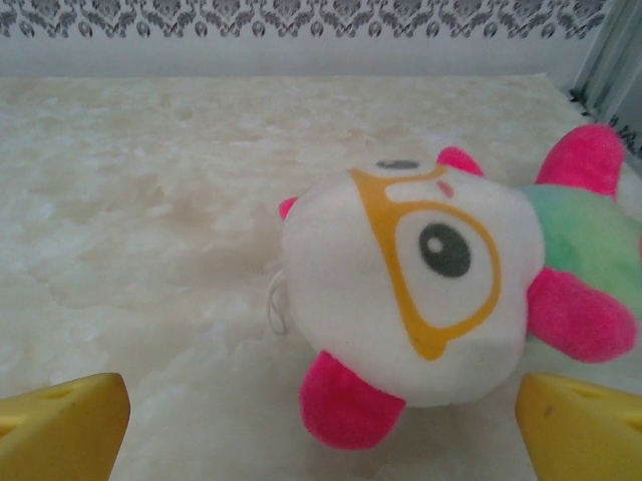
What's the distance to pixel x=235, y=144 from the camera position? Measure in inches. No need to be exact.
13 in
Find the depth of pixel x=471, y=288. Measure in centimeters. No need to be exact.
14 cm
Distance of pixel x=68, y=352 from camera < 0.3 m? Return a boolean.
True
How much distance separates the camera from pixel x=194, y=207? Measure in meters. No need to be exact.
0.28 m
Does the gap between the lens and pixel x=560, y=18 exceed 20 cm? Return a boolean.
True
